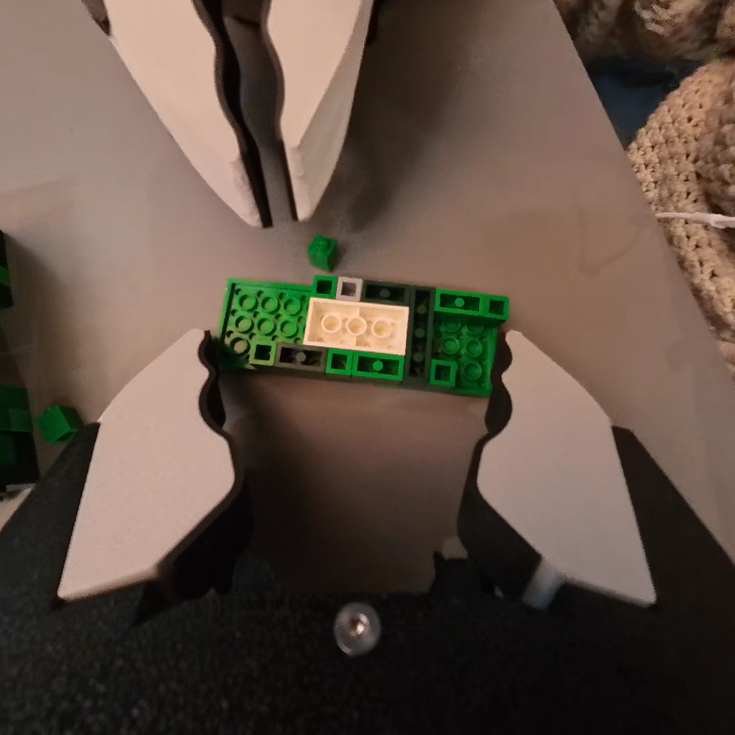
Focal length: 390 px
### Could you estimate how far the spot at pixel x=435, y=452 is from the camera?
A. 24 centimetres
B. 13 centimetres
B. 13 centimetres

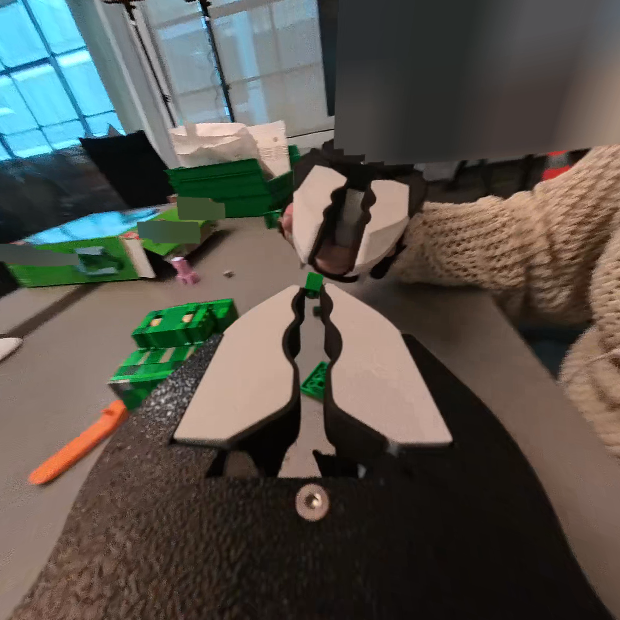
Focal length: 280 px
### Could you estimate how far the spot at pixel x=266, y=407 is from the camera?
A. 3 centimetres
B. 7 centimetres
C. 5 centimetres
B. 7 centimetres

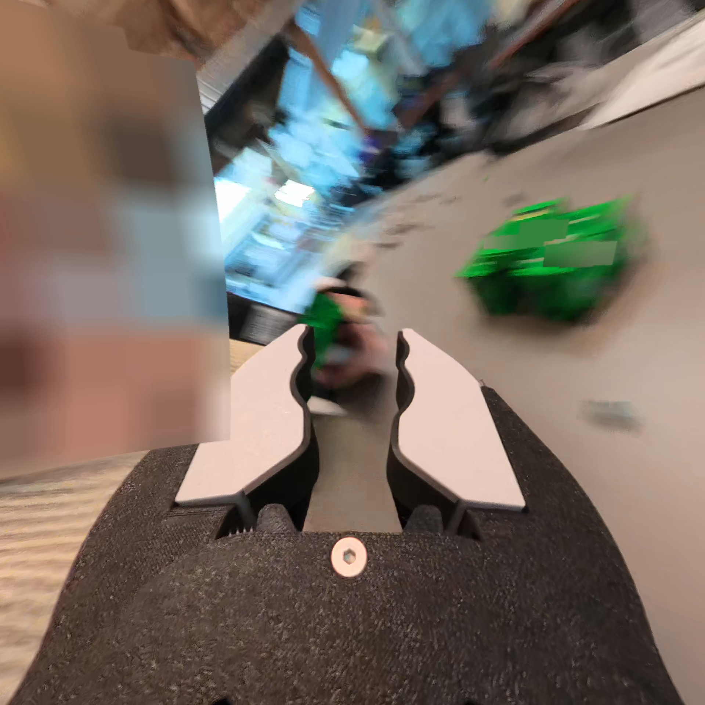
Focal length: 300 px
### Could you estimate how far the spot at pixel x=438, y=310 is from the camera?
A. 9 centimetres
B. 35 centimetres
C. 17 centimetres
B. 35 centimetres

